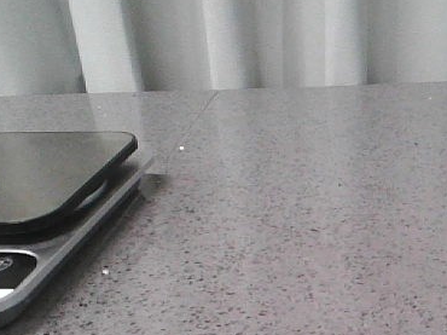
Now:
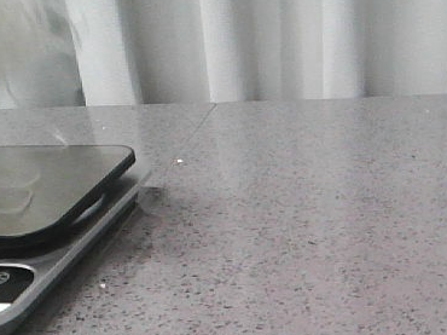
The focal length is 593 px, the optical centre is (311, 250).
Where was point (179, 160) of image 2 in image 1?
[181, 147]
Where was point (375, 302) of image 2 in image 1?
[378, 289]
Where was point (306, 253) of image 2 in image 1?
[308, 240]
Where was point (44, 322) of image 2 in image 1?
[47, 308]
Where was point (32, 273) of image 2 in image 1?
[34, 260]
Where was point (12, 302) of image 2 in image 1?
[15, 288]
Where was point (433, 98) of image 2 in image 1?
[436, 85]
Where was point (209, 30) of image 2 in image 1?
[211, 17]
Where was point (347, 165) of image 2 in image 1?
[349, 152]
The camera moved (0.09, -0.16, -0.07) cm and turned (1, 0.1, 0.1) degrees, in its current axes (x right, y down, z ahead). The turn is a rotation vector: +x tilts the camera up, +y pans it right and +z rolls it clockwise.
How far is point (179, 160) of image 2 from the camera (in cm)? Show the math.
Same point in image 1: (181, 147)
Lens distortion: small
Without the rotation = (181, 147) rotated by (-1, -0.1, -0.1) degrees = (180, 158)
Disparity in y = 158 - 160 = -2 px, too small to triangulate
Depth by eye ≈ 50.6 cm
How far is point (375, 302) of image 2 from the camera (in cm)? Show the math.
Same point in image 1: (378, 289)
Lens distortion: small
Without the rotation = (378, 289) rotated by (-1, -0.1, -0.1) degrees = (377, 299)
Disparity in y = 299 - 302 = -3 px, too small to triangulate
Depth by eye ≈ 29.5 cm
